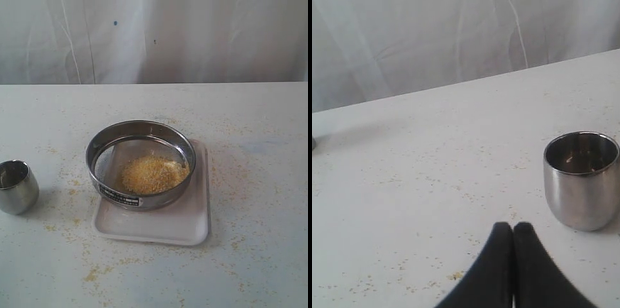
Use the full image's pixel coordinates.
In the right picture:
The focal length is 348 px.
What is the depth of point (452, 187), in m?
0.416
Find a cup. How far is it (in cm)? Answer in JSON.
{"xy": [585, 179], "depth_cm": 28.3}
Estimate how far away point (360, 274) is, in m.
0.328
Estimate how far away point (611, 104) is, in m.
0.522
